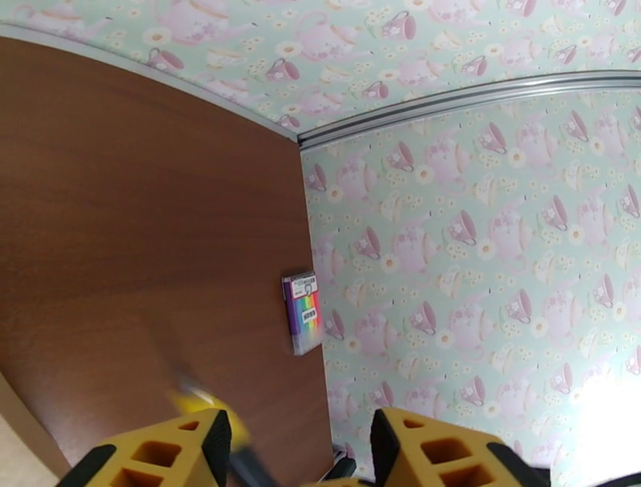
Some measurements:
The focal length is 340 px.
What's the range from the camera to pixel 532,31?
34.0 centimeters
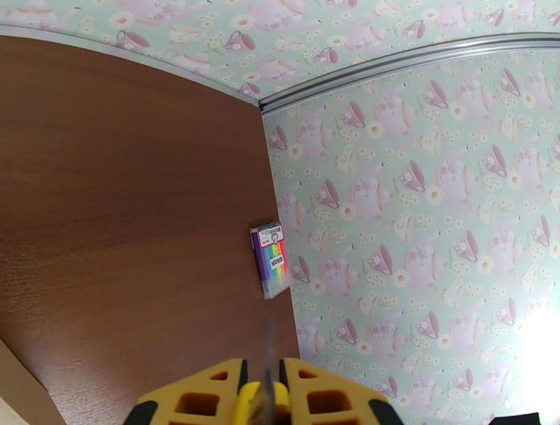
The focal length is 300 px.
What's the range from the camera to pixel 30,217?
22.9 centimeters
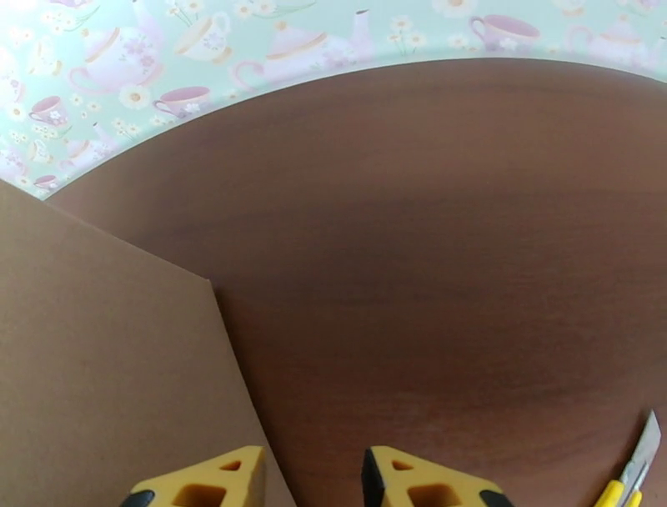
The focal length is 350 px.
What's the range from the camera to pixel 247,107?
26.5 centimeters
